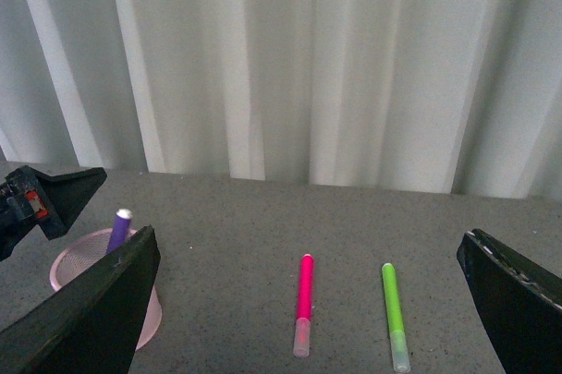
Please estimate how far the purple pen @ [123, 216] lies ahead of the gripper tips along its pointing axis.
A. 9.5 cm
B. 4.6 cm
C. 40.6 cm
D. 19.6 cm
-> D
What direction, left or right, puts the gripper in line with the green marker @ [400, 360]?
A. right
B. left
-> A
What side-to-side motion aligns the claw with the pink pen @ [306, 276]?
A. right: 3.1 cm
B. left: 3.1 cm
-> A
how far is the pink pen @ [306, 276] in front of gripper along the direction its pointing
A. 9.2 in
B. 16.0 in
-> A
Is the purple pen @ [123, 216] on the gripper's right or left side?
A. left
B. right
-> A
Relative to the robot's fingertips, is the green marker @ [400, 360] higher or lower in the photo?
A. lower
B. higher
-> A
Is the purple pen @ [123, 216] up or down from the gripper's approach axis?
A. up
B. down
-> B
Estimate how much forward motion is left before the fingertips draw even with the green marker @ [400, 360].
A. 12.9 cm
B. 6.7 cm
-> A
